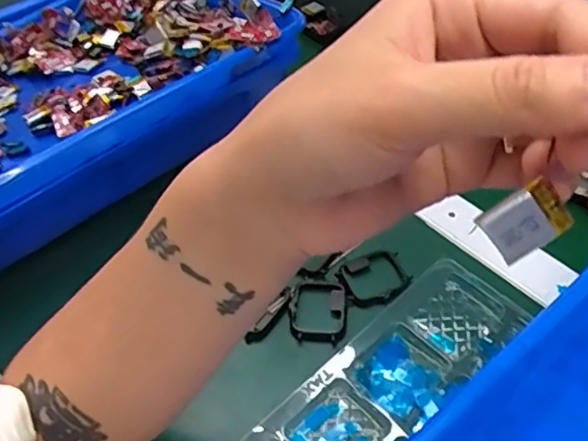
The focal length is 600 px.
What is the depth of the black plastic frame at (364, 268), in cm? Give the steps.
Opposite edges: (347, 299), (403, 268)
Actual size ≈ 4.3 cm
Apparent size = sqrt((403 - 347)^2 + (299 - 268)^2) = 64 px
Depth = focal length * actual size / apparent size = 600 * 4.3 / 64 = 40.3 cm
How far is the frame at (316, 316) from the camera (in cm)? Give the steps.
Opposite edges: (317, 280), (317, 342)
Actual size ≈ 4.1 cm
Apparent size = 342 - 280 = 62 px
Depth = focal length * actual size / apparent size = 600 * 4.1 / 62 = 39.7 cm
